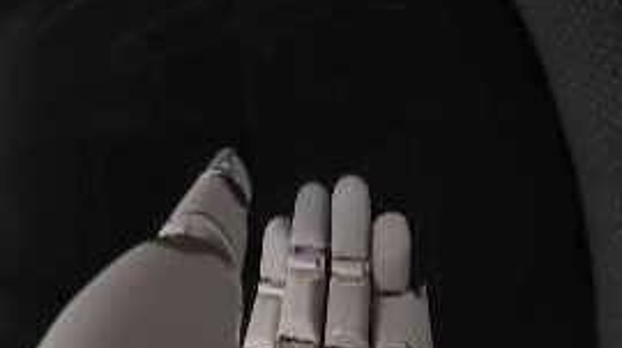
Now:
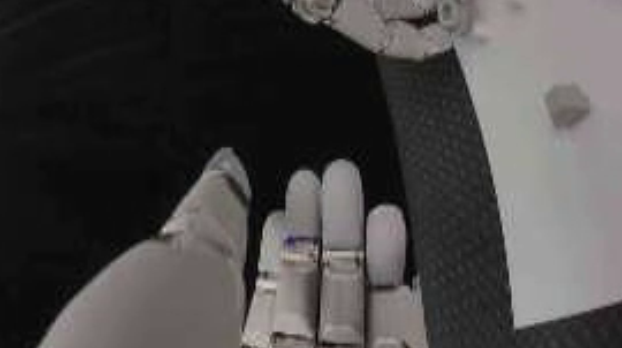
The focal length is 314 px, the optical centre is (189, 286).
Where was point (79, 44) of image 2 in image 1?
[121, 24]
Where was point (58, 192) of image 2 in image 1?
[128, 178]
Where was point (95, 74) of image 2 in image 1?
[145, 49]
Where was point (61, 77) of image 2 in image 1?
[108, 60]
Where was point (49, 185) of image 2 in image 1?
[116, 173]
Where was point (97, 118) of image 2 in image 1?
[157, 93]
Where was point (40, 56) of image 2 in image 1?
[81, 46]
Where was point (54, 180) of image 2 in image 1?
[121, 167]
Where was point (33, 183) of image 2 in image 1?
[98, 175]
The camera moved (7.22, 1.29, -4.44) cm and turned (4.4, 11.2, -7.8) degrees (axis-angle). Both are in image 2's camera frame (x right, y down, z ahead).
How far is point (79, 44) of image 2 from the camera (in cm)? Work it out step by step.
Same point in image 1: (121, 24)
Lens distortion: too large to triangulate
Depth ~ 86.7 cm
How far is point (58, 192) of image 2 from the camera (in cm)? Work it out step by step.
Same point in image 1: (128, 178)
Lens distortion: too large to triangulate
Depth ~ 72.9 cm
